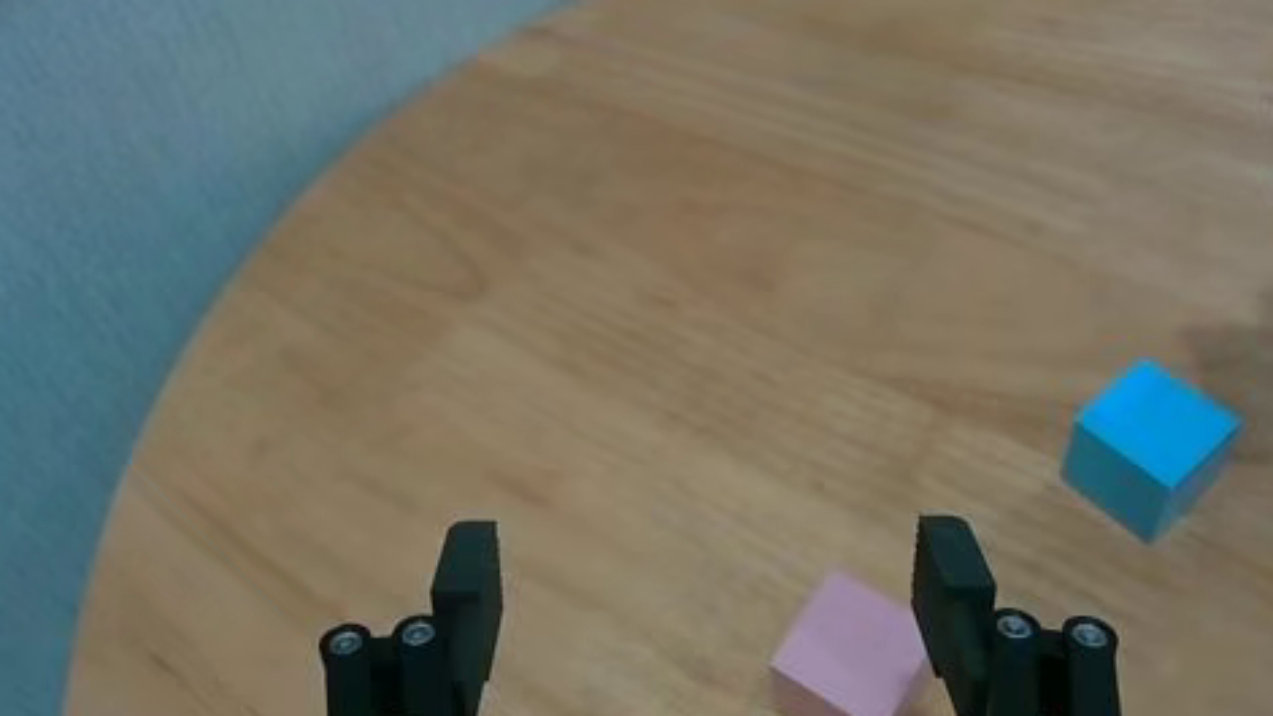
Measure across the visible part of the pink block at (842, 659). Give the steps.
Physical size ≈ 3.0 cm
Edge pixels: (790, 631), (907, 694)
Size in pixels = √((907 − 790)² + (694 − 631)²) = 133 px
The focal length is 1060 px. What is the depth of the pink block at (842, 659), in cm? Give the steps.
Distance = focal length × physical size / size in pixels = 1060 × 3.0 / 133 = 23.9 cm
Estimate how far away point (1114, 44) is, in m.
0.433
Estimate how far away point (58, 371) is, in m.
0.442
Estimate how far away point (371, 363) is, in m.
0.380
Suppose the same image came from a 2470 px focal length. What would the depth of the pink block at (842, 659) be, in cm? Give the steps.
Distance = focal length × physical size / size in pixels = 2470 × 3.0 / 133 = 55.7 cm
